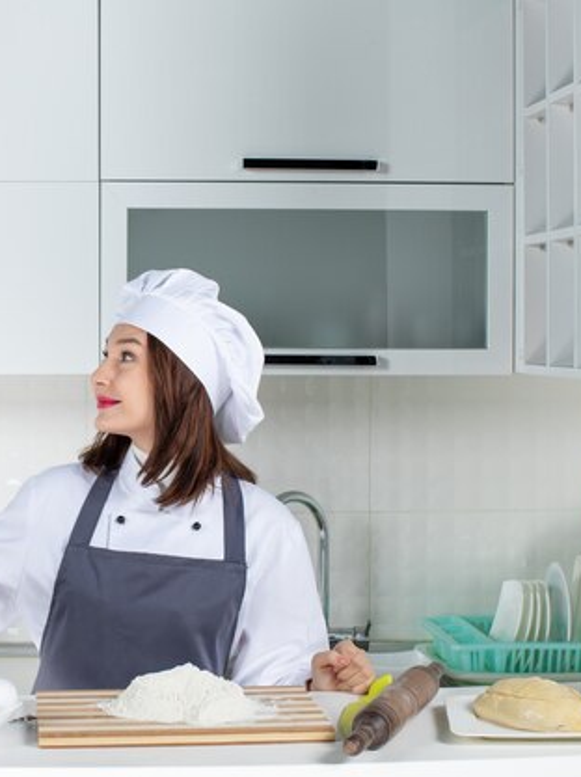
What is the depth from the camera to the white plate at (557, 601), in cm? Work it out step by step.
Edge pixels: (555, 562), (564, 641)
Actual size across the view ≈ 15.4 cm
Size in pixels = √((564 - 555)² + (641 - 562)²) = 80 px
Focal length ≈ 1460 px
Depth = focal length · actual size / size in pixels = 1460 · 15.4 / 80 = 281.1 cm
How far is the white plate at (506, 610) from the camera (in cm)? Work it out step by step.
Edge pixels: (518, 580), (501, 641)
Actual size across the view ≈ 12.3 cm
Size in pixels = √((518 - 501)² + (641 - 580)²) = 63 px
Depth = focal length · actual size / size in pixels = 1460 · 12.3 / 63 = 285.0 cm
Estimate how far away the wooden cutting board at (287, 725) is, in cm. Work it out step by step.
Edge pixels: (35, 721), (329, 714)
Actual size across the view ≈ 28.8 cm
Size in pixels = √((329 - 35)² + (721 - 714)²) = 294 px
Depth = focal length · actual size / size in pixels = 1460 · 28.8 / 294 = 143.0 cm
